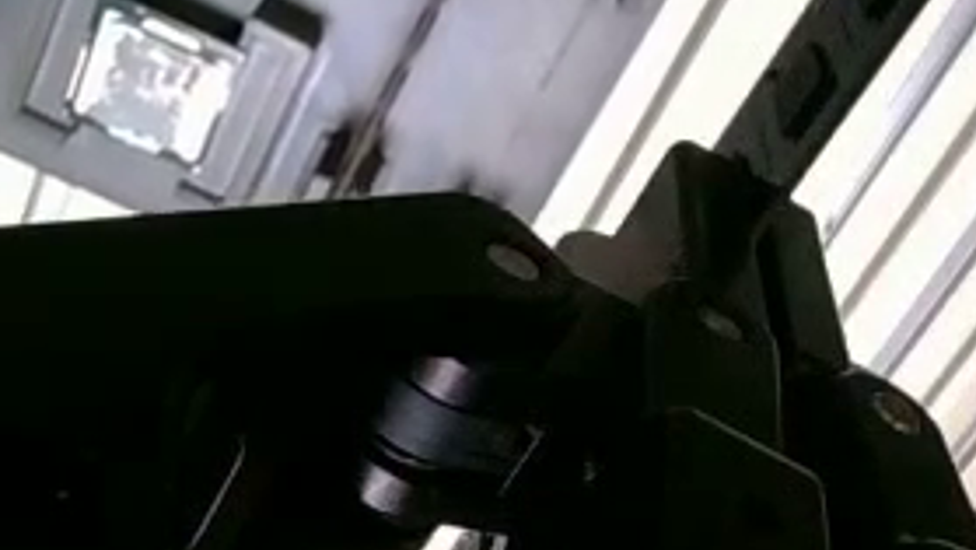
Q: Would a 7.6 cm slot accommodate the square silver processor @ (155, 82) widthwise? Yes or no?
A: Yes
